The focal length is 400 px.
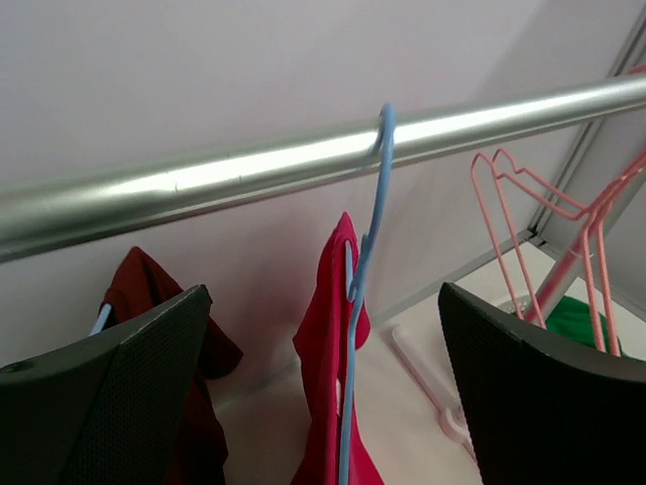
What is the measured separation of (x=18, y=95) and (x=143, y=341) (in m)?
0.244

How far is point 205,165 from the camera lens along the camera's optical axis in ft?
0.363

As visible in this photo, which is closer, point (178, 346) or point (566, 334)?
point (178, 346)

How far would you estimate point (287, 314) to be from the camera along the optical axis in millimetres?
573

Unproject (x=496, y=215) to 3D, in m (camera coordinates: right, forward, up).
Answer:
(0.357, 0.827, 0.063)

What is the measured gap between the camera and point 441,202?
654 mm

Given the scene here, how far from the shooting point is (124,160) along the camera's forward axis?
1.011ft

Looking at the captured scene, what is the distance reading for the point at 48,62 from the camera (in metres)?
0.247

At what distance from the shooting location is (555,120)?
17.8 cm

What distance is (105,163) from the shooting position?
301mm

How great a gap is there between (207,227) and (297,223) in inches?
4.52

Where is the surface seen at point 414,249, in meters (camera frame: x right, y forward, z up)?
(0.154, 0.692, -0.006)

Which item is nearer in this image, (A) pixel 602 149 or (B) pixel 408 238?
(B) pixel 408 238

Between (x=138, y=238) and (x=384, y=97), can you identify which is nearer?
(x=138, y=238)

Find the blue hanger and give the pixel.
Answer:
(365, 253)

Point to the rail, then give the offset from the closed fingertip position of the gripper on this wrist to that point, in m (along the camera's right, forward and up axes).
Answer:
(202, 182), offset (-0.033, -0.039, 0.035)

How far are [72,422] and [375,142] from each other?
11.2cm

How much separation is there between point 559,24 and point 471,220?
0.343 meters

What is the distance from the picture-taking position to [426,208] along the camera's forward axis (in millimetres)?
635
